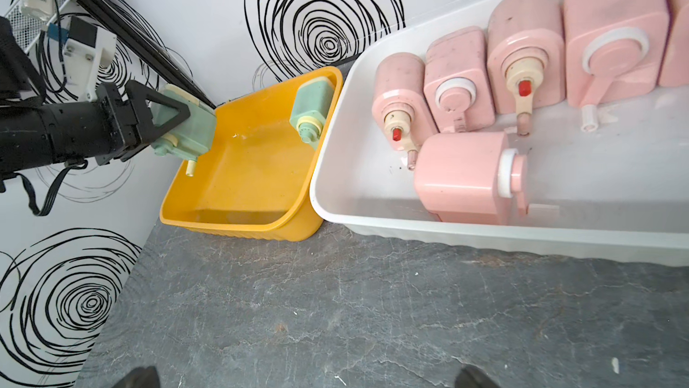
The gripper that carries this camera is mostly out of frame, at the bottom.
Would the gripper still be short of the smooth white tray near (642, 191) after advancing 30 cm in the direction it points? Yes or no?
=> No.
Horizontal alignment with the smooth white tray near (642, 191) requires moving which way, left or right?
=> right
